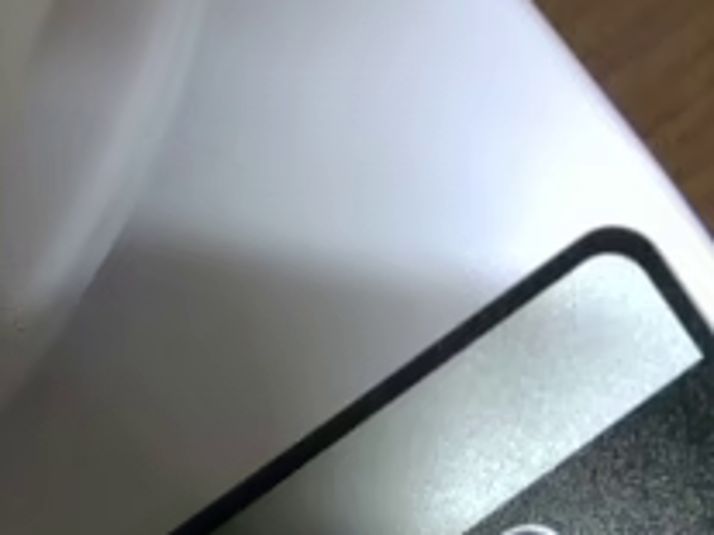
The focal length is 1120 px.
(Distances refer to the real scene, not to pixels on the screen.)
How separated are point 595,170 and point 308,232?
2.7 centimetres

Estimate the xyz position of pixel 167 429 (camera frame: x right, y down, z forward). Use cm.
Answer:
(-1.7, 1.4, 9.8)

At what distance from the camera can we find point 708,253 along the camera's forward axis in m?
0.10

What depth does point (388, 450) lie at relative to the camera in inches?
3.94

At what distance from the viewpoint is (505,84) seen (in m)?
0.10

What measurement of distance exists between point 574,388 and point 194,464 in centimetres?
3.5

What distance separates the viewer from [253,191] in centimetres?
10.1

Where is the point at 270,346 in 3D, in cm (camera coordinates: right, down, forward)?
(-0.8, 0.7, 10.0)

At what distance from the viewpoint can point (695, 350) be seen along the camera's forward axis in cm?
10.4

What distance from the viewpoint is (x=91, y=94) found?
0.10 meters

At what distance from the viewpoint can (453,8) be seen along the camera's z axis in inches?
4.16

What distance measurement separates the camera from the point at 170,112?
10.2cm

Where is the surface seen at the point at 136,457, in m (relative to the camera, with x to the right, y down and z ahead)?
(-0.020, 0.017, 0.098)

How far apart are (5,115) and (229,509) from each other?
42 millimetres

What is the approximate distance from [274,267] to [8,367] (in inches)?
1.00

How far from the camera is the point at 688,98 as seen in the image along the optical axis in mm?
129

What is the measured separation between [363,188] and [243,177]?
11mm
